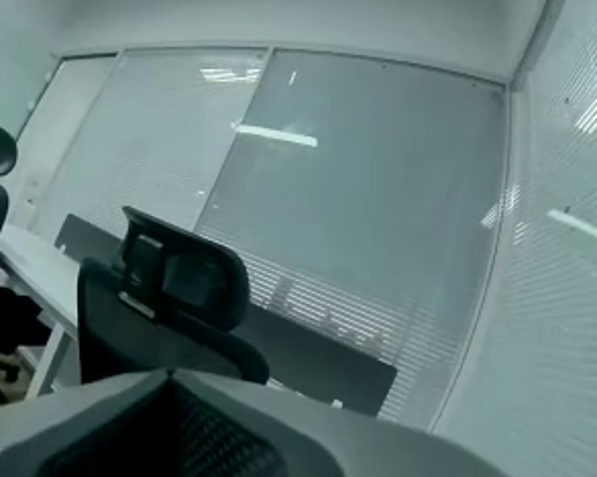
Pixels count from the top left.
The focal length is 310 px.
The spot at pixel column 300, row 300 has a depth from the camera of 1.35 m.
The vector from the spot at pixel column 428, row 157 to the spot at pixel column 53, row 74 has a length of 3.23 m.
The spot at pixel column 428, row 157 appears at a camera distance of 1.46 m.
